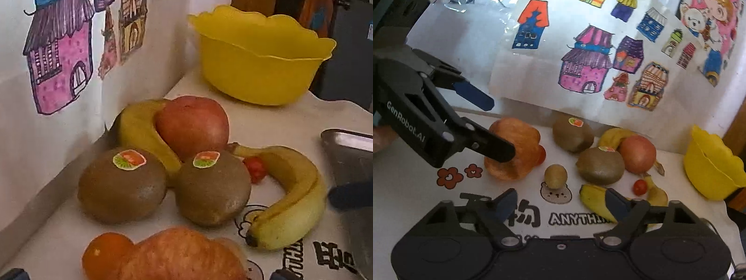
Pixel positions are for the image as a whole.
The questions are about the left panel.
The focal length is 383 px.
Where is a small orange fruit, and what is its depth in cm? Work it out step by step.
Position in the image: (106, 255)
Endpoints: (87, 278), (120, 234)
Size in pixels = sqrt((120 - 87)^2 + (278 - 234)^2) = 55 px
Real size ≈ 3.1 cm
Distance from the camera = focal length * real size / size in pixels = 383 * 3.1 / 55 = 21.6 cm
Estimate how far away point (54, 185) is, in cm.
26.9
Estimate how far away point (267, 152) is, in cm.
34.3
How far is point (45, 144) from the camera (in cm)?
23.6
